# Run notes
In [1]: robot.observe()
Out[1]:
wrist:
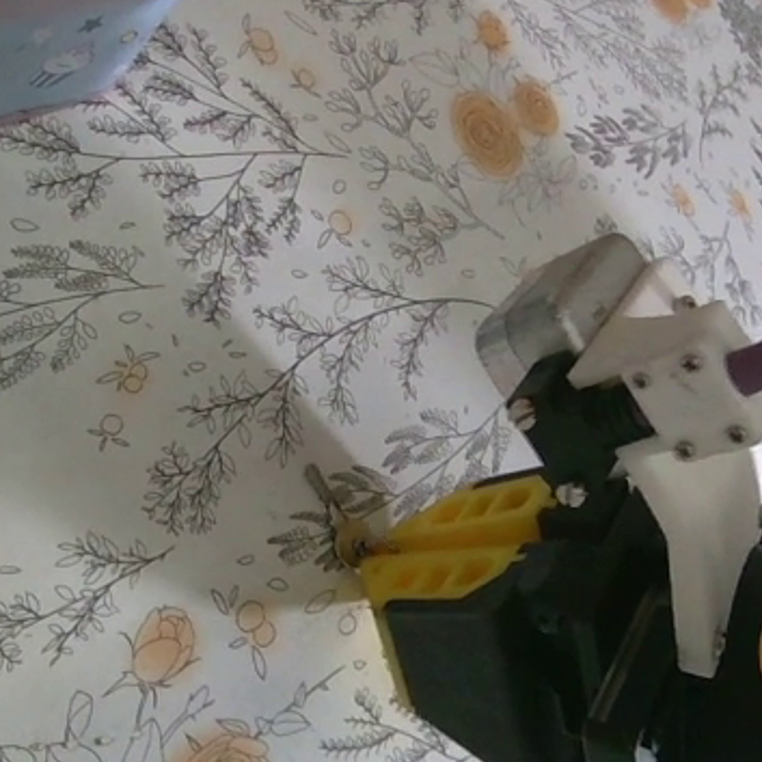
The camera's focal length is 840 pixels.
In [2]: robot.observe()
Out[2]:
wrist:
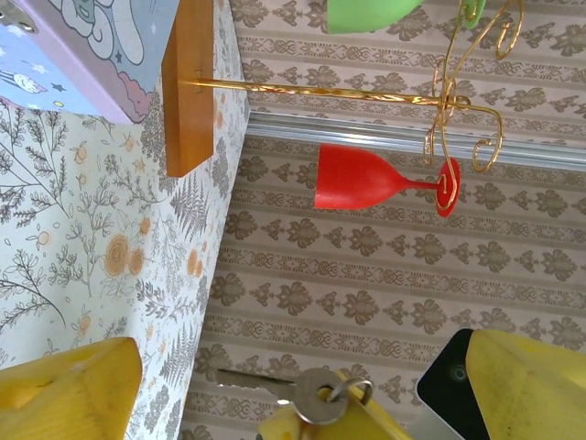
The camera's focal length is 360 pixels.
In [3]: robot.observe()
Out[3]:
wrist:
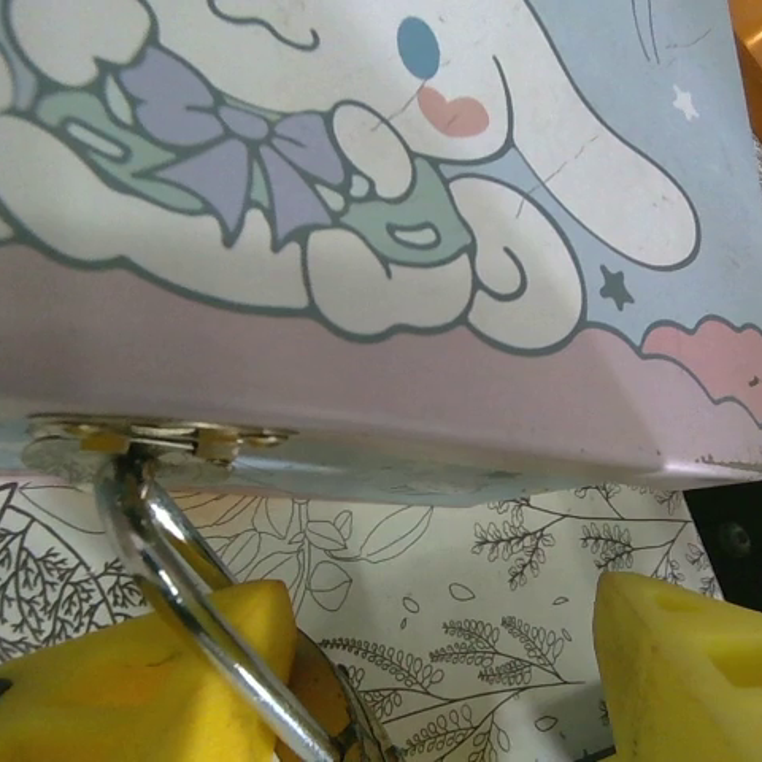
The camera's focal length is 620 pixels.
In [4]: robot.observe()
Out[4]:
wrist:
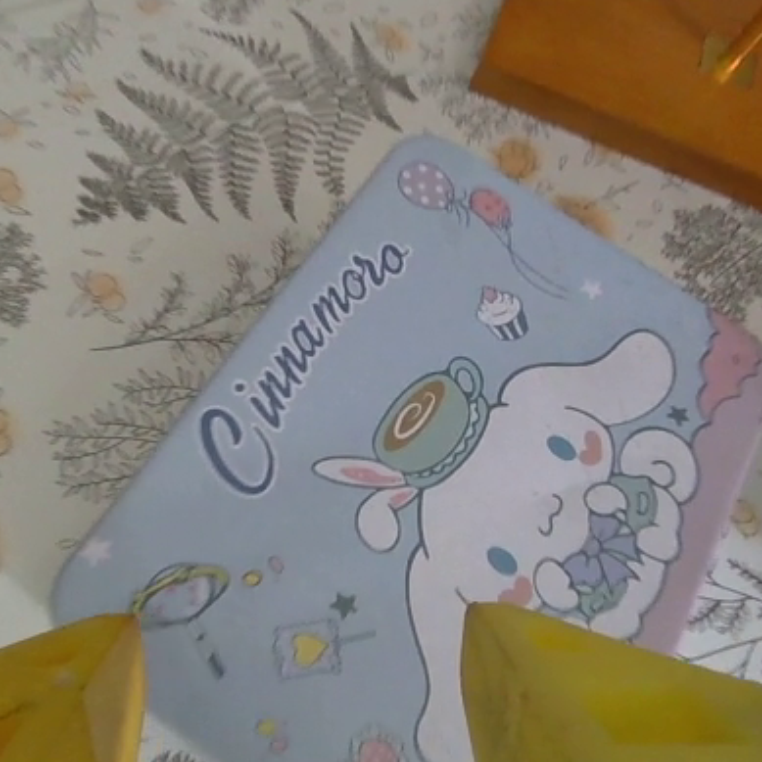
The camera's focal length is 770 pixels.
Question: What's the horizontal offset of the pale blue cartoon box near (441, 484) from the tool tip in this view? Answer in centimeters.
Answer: right by 3.5

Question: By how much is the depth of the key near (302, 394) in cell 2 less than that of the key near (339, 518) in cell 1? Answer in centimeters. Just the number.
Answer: 16.3

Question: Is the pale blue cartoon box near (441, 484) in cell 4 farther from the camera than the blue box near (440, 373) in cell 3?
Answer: Yes

